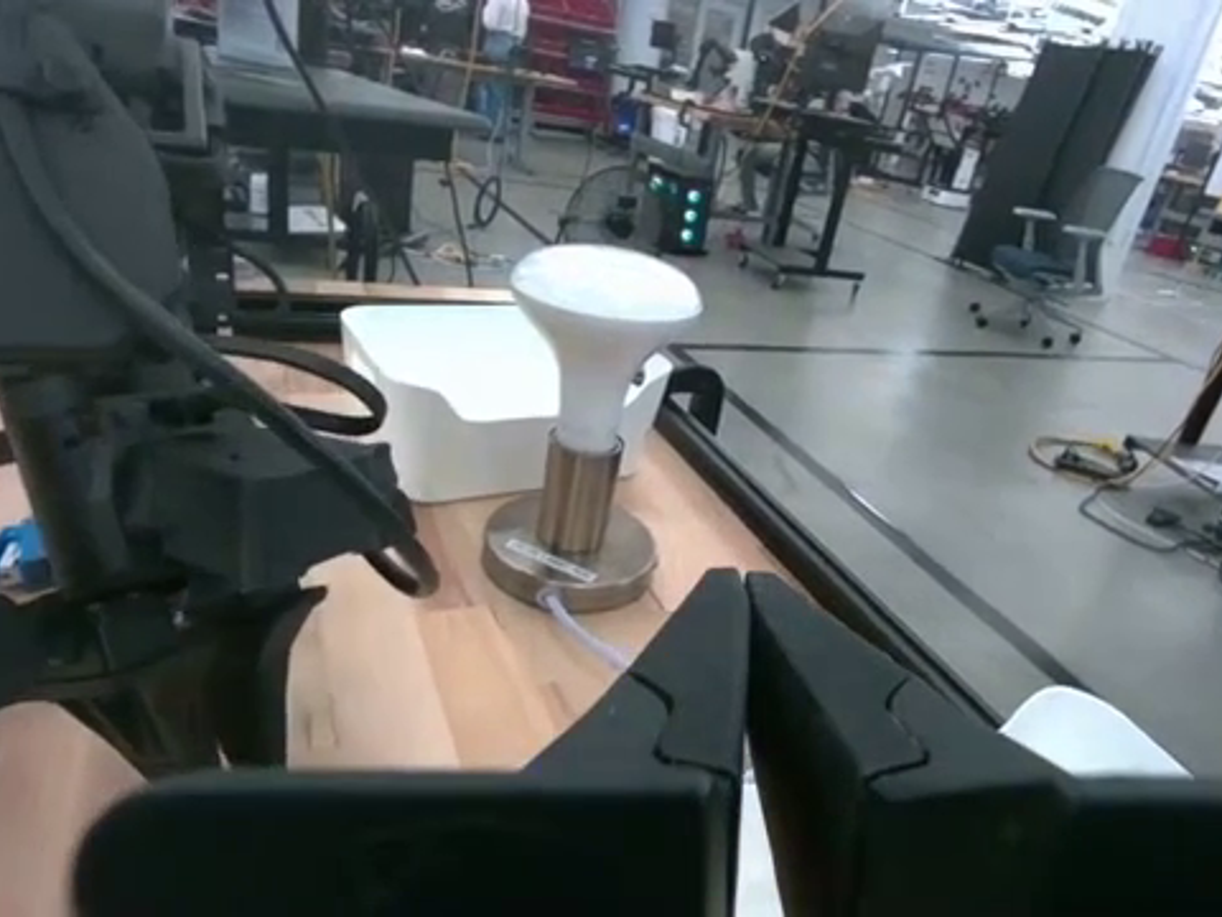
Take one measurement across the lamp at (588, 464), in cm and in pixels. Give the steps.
Actual size ≈ 18.5 cm
Opposite edges: (573, 610), (611, 248)
Apparent size = √((611 − 573)² + (610 − 248)²) = 364 px
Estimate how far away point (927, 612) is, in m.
2.10
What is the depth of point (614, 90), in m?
4.97
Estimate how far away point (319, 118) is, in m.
1.01
